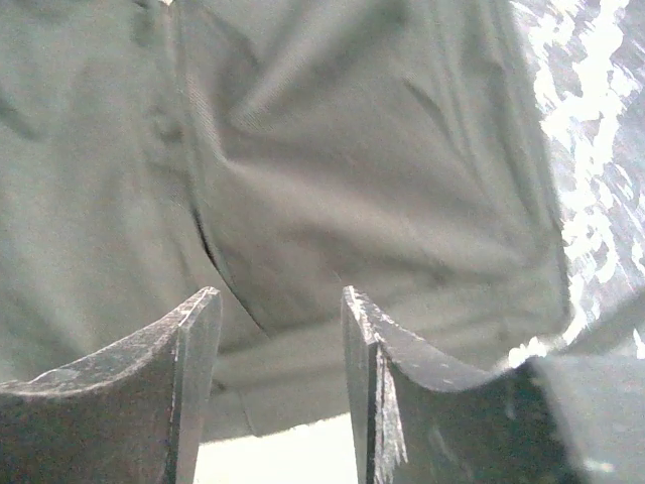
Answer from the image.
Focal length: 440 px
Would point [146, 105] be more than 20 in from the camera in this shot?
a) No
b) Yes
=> a)
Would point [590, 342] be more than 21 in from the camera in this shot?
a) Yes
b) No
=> b)
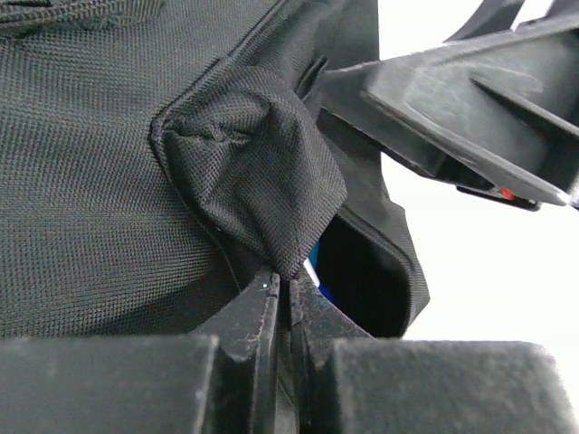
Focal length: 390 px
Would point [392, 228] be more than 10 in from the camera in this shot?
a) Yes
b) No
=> b)
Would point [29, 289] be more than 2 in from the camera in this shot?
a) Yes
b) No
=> a)
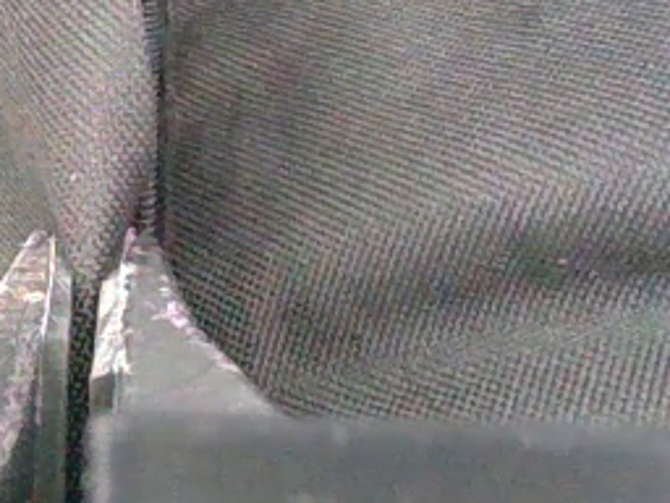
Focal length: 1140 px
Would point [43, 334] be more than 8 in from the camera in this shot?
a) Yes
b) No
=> b)
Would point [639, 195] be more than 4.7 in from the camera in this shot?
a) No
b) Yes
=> b)
